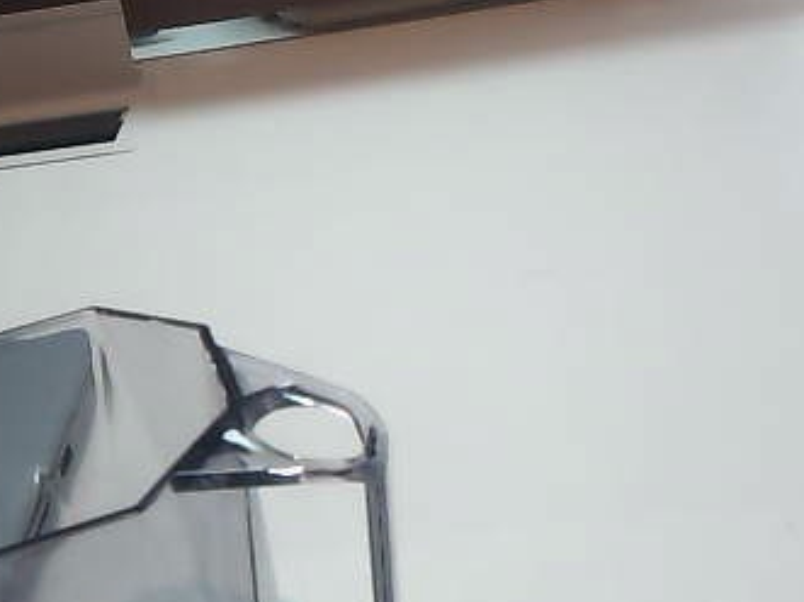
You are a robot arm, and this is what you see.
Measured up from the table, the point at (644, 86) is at 0.0cm.
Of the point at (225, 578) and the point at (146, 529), the point at (146, 529) is higher.
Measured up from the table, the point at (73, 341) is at 9.6cm.
